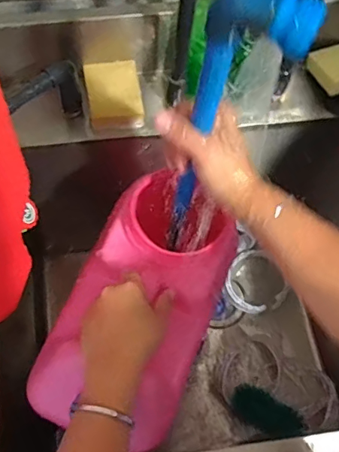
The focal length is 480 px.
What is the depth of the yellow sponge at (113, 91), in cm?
67.9
